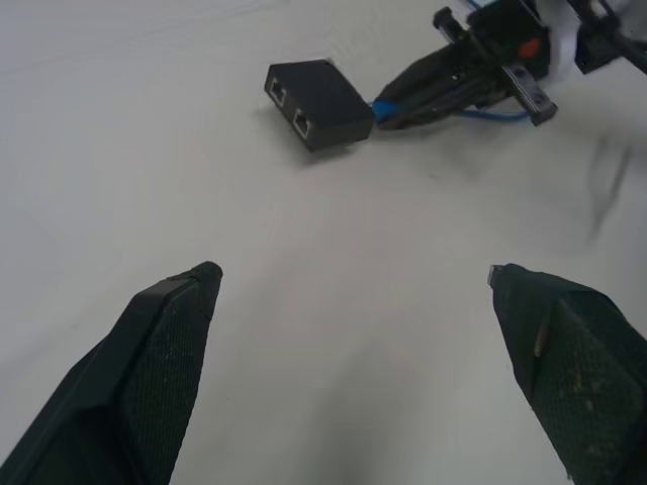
Does the point at [467, 187] appear closer to the camera than the point at [531, 391] in this picture?

No.

Could you check if the box near [318, 100] is closer to the camera than 7 in?

No.

How far from the camera would you say the point at [525, 107] is?

8.9 in.

How far into the scene is the point at [251, 112], counting from the camera?

10.1 in.

depth of the point at [442, 83]

9.7 in.

How far from the camera would you say the point at [288, 132] is?

9.9 in.

So is the point at [278, 88] further from the camera than 21 in, would you say?

No.

